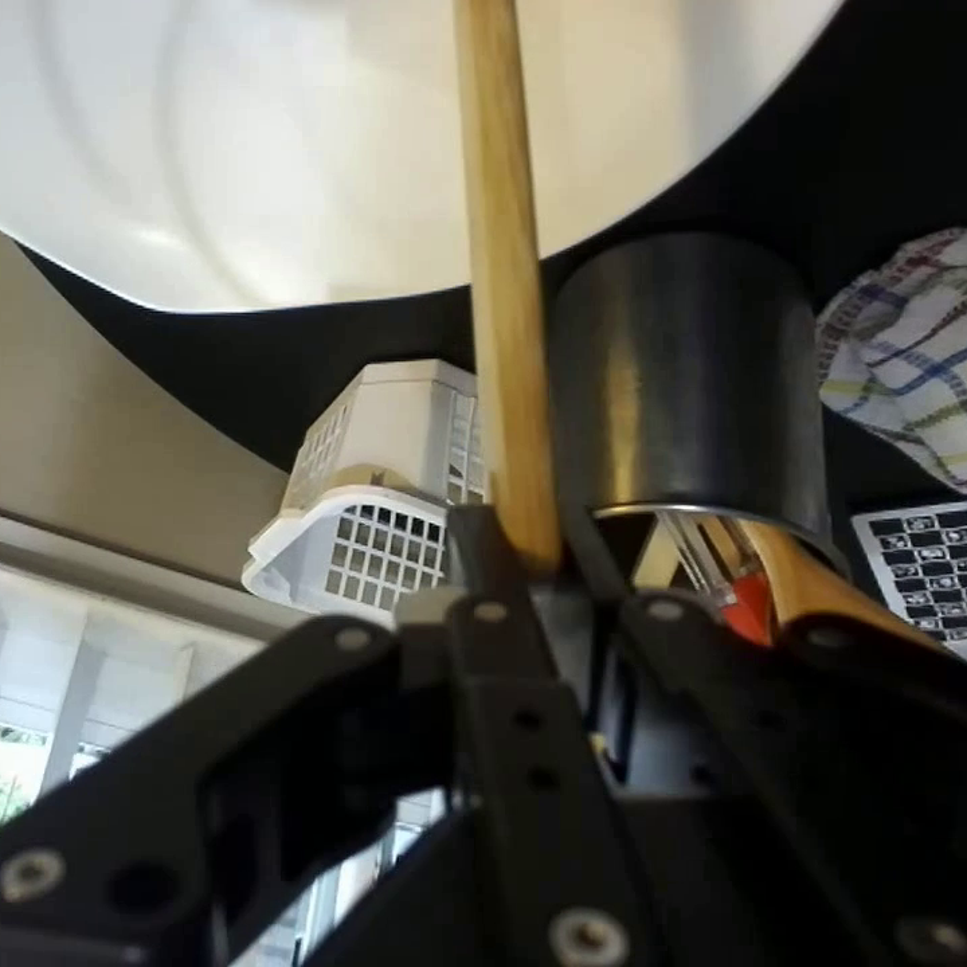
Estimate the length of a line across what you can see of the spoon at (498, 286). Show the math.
True size ≈ 1.1 cm
Endpoints: (472, 289), (540, 283)
Apparent size = √((540 − 472)² + (289 − 283)²) = 68 px
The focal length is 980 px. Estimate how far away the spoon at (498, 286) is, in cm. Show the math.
Distance from the camera = focal length × true size ÷ apparent size = 980 × 1.1 ÷ 68 = 15.9 cm
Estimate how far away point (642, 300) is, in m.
0.45
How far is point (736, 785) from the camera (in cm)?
9.2
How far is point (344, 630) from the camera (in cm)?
12.0
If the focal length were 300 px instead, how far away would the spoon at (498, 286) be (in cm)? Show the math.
Distance from the camera = focal length × true size ÷ apparent size = 300 × 1.1 ÷ 68 = 4.9 cm
